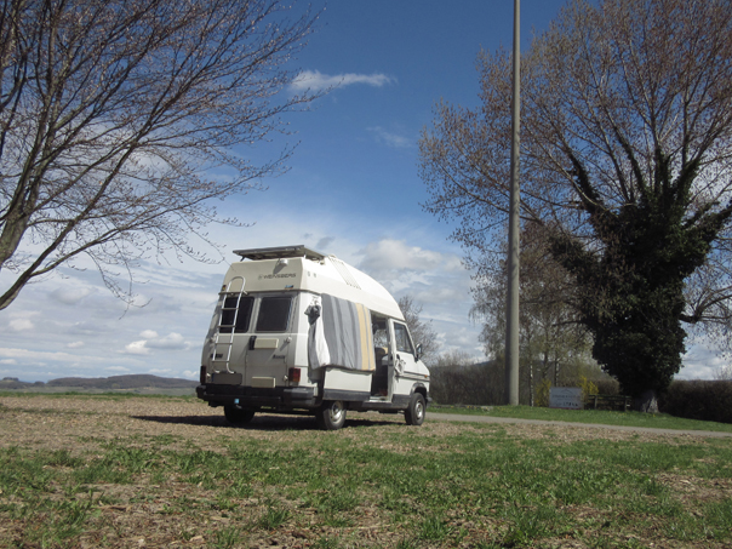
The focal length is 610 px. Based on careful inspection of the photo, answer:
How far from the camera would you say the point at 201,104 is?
1142 cm

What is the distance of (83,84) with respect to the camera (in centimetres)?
1108

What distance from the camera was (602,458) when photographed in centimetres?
820

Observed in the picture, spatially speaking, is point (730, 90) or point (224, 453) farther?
point (730, 90)

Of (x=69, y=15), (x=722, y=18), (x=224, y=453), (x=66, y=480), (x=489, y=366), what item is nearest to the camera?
(x=66, y=480)

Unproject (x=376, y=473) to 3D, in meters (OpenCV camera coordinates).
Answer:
(0.10, 1.95, 6.00)

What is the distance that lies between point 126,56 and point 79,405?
28.6 feet

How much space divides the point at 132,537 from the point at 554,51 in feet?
86.8

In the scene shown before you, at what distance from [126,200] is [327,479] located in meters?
7.97

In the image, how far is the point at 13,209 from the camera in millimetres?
11229

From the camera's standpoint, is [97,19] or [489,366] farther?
[489,366]

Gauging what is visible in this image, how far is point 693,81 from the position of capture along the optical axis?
80.9 feet

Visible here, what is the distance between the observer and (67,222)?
38.0 feet

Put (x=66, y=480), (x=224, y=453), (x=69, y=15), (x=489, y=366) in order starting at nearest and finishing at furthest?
1. (x=66, y=480)
2. (x=224, y=453)
3. (x=69, y=15)
4. (x=489, y=366)

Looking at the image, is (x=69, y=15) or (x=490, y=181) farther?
(x=490, y=181)

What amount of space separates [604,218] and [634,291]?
11.3 feet

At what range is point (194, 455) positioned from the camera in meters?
6.52

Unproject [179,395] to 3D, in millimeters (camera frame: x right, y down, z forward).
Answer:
(-7350, 4805, 24527)

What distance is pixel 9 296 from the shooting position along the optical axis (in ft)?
39.6

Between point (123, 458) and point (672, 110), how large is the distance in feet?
86.7

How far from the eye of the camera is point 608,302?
2548 centimetres

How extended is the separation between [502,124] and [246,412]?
19.4 m

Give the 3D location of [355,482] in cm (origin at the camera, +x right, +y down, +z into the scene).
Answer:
(-9, 188, 551)
